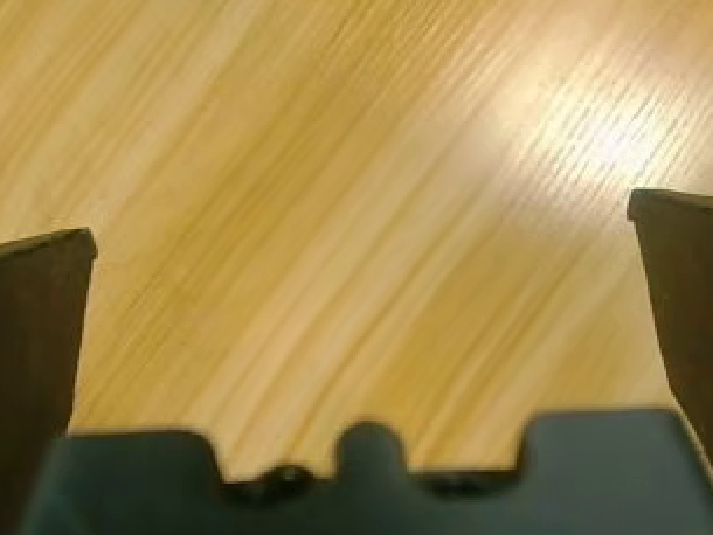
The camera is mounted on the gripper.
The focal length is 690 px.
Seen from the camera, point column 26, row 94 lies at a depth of 11.8 inches.
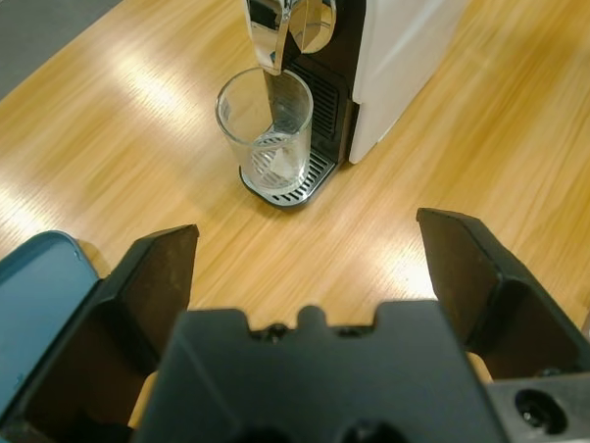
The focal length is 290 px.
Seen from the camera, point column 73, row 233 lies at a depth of 12.4 inches.
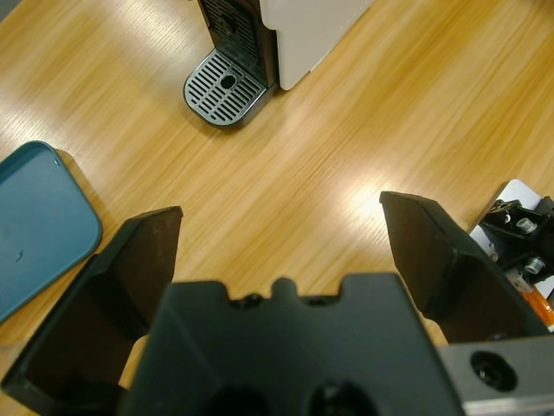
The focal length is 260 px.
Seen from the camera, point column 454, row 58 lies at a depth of 12.7 inches.
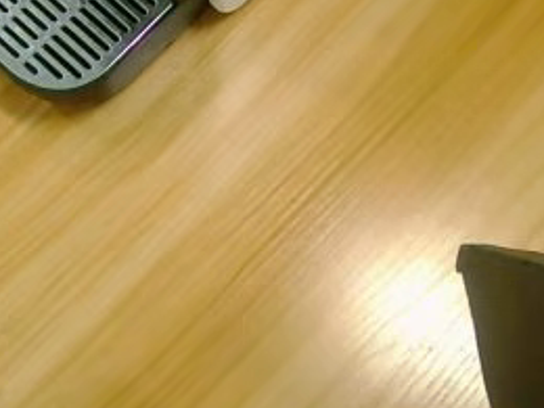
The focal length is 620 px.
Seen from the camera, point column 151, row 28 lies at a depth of 11.7 inches.
